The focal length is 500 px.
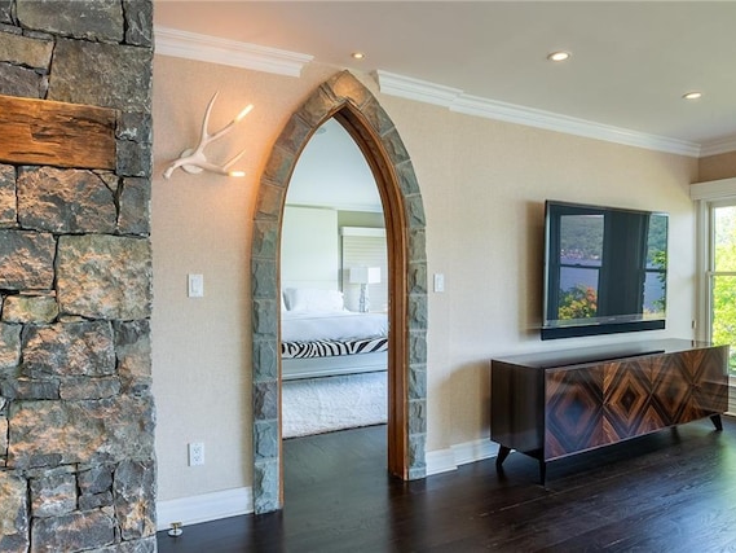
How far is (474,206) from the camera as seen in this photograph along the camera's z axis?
347cm

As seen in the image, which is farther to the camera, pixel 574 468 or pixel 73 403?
pixel 574 468

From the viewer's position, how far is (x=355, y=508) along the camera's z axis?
2780 millimetres

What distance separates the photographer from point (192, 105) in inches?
103

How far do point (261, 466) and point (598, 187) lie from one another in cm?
335

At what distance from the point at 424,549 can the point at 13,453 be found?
5.72ft

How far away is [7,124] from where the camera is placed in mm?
1459

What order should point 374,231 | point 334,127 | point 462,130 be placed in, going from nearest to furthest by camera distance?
point 462,130 < point 334,127 < point 374,231

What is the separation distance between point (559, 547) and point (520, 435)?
2.90 ft

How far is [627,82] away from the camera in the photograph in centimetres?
310

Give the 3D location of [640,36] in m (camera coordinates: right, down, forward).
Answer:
(1.39, -1.21, 2.49)

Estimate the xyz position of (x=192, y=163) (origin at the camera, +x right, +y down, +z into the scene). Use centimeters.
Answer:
(-89, -57, 254)

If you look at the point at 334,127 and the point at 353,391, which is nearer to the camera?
the point at 334,127

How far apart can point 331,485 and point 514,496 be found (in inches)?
43.3

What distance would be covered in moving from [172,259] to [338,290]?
574 centimetres

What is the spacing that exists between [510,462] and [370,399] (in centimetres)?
185

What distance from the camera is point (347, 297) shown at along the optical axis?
8.37 m

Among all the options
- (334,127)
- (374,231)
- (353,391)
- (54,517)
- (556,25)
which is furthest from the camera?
(374,231)

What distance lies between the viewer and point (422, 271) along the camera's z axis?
10.5ft

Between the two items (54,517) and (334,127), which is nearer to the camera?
(54,517)

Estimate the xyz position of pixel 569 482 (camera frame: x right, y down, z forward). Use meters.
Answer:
(1.27, 1.29, 3.10)

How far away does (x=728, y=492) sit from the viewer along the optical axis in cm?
290

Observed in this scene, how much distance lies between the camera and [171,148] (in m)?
2.56
